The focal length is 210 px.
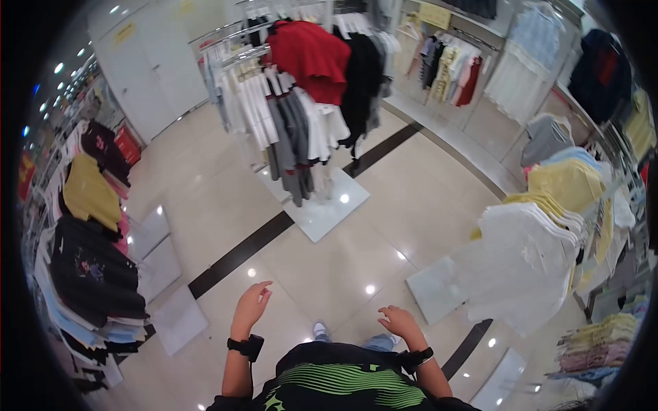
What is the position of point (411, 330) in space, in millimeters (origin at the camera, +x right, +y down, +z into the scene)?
(170, 310, 426)

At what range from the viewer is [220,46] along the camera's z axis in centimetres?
77.6

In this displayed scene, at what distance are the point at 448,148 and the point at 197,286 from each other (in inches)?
112.33

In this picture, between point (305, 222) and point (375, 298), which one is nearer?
point (375, 298)

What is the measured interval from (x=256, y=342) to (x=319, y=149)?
643 millimetres

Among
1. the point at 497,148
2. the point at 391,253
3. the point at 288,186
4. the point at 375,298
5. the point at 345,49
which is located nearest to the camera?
the point at 345,49

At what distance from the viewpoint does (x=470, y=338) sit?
115.2 centimetres

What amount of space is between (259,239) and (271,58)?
4.280 ft

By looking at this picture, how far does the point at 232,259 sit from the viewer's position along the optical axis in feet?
4.66

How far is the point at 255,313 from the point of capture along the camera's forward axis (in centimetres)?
38.6

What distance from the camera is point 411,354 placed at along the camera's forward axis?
1.289 ft

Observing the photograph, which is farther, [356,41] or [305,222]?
[305,222]

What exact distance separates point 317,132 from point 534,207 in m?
0.78

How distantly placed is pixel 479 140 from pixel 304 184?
205.2 centimetres

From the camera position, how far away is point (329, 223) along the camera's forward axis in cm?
157.4

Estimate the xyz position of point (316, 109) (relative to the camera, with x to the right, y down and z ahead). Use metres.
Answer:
(-0.086, -0.313, 0.667)

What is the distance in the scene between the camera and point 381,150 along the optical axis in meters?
2.13

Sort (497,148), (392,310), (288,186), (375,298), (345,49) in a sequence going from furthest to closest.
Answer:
(497,148), (375,298), (288,186), (345,49), (392,310)

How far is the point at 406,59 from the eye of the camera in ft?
5.55

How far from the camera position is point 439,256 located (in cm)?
145.7

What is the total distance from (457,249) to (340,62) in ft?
2.99

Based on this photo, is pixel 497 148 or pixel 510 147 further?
pixel 497 148

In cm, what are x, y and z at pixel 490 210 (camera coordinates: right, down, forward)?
(55.3, 3.1, 64.8)
